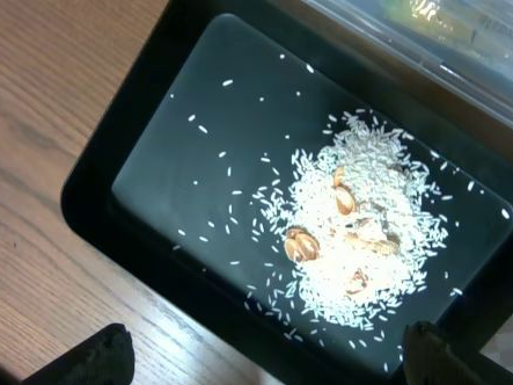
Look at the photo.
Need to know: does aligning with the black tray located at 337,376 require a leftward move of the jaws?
No.
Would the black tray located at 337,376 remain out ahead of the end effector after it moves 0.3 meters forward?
No.
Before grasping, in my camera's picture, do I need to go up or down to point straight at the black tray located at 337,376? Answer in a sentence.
To point right at the black tray located at 337,376, the image-frame shift for the gripper is down.
